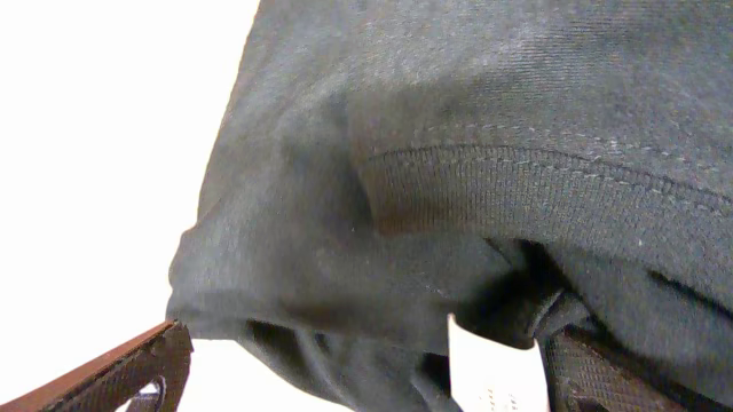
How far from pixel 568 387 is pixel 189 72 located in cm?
18.6

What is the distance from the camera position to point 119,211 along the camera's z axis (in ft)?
0.567

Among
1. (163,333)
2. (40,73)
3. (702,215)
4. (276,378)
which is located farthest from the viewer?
(40,73)

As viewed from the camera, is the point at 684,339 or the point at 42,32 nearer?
the point at 684,339

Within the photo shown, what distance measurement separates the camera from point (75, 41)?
0.181 m

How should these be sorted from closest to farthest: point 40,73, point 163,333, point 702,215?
point 702,215 < point 163,333 < point 40,73

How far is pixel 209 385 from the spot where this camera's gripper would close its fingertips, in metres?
0.104

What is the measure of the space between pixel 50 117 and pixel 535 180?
22.1 cm

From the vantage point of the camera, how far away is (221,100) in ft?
0.552

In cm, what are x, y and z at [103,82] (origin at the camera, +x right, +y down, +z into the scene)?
(-12.6, -5.9, 17.8)

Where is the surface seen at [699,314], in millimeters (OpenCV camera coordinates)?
(62, 20, 68)

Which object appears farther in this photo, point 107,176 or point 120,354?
point 107,176

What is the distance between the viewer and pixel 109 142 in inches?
6.92

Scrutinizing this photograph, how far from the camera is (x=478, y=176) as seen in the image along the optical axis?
0.232 ft

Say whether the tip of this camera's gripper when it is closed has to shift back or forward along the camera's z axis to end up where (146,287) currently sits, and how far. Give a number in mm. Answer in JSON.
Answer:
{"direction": "forward", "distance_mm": 74}

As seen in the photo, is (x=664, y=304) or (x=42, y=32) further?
(x=42, y=32)

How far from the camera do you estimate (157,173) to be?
0.561ft

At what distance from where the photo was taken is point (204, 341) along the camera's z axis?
162 mm

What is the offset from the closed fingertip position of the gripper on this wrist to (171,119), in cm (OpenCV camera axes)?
(-8.9, -7.4, 7.7)

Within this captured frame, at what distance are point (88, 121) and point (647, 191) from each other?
21.8 cm

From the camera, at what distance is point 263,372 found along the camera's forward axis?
0.518 ft

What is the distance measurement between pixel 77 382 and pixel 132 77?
0.522 feet

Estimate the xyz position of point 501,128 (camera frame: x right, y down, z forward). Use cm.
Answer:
(2.5, -1.4, 6.8)

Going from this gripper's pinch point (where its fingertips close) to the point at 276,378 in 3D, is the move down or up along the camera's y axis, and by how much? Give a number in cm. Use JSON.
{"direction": "down", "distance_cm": 3.9}

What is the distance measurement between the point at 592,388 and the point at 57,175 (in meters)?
0.227

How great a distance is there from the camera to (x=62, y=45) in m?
0.182

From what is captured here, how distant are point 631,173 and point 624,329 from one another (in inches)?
1.35
